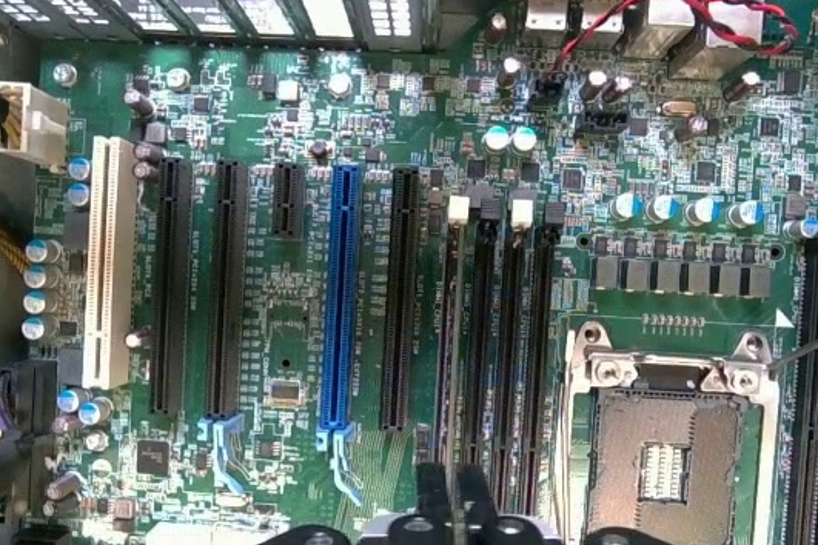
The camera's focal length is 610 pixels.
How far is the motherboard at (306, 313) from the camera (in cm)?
21.4
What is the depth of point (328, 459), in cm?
21.8
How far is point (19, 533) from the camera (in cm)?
21.7
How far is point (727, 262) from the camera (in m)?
0.209
